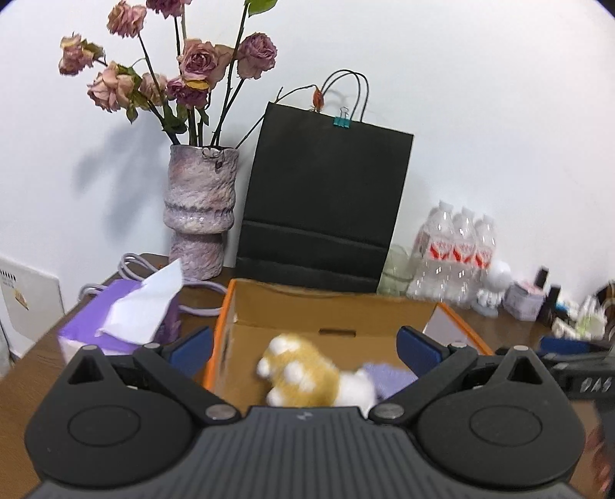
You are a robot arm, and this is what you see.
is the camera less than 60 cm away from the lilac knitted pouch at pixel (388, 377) Yes
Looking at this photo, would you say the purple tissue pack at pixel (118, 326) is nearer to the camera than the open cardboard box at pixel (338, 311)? Yes
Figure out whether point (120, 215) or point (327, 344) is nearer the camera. Point (327, 344)
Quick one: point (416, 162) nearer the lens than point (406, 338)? No
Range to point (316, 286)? 50.1 cm
